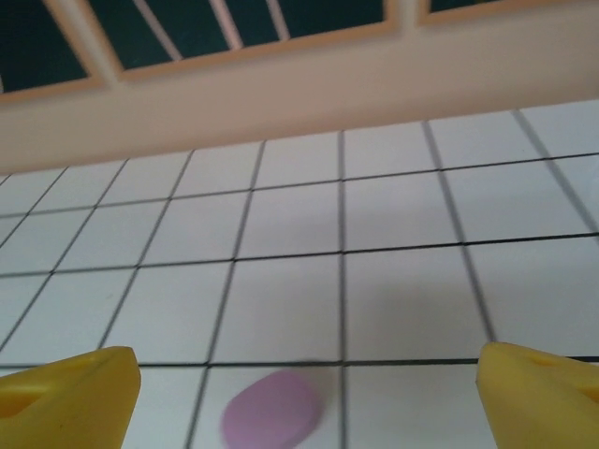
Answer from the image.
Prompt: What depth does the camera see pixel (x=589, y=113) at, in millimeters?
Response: 390 mm

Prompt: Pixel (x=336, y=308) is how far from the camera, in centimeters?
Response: 28.5 cm

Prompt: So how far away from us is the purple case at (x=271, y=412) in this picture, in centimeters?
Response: 21.6 cm

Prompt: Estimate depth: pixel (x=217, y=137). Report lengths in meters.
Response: 0.493 m

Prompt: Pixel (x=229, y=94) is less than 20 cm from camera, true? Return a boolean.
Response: false

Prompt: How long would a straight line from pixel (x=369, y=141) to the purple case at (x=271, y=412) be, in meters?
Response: 0.316 m

